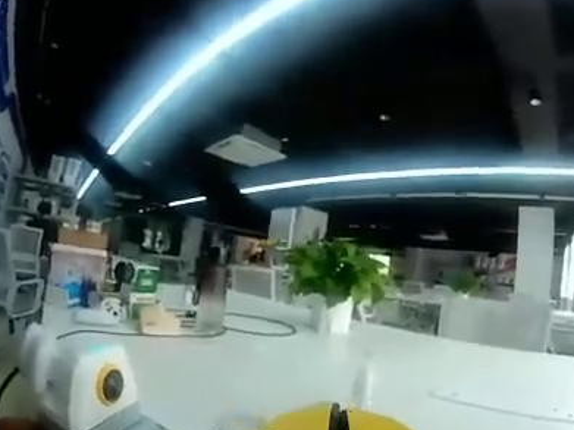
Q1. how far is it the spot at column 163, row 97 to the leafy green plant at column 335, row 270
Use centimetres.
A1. 331.5

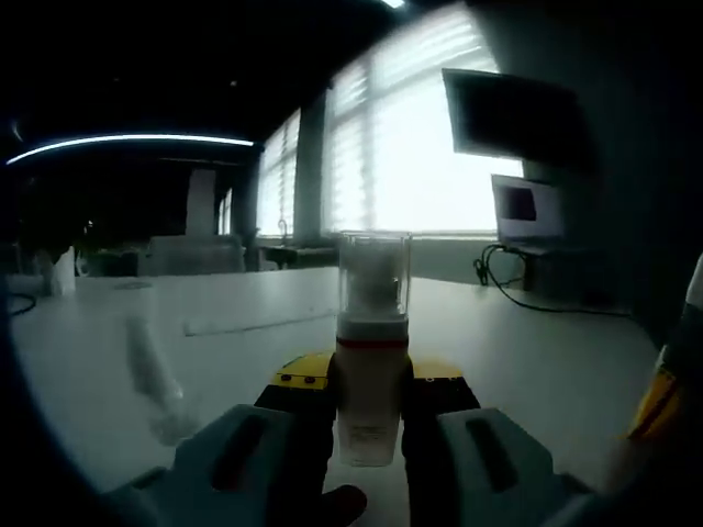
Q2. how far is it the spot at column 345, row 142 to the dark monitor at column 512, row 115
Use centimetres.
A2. 162.1

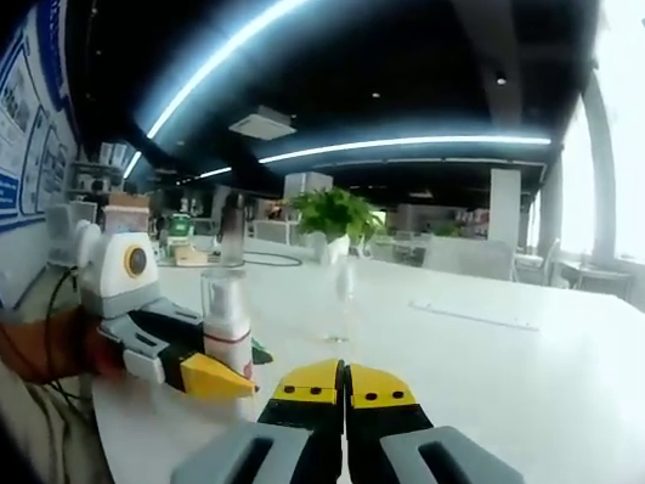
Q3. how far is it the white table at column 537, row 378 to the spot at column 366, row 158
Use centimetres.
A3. 520.2

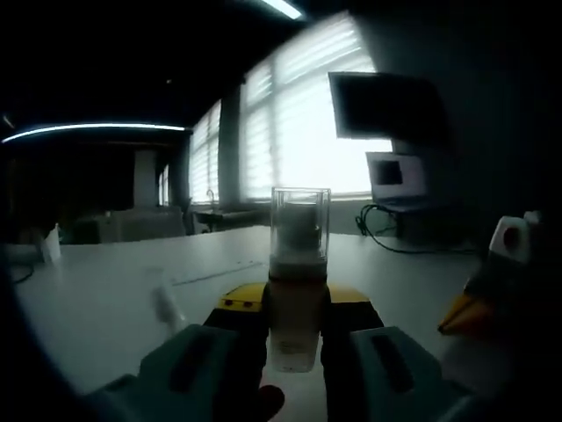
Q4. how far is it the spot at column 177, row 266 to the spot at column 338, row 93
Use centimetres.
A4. 94.8

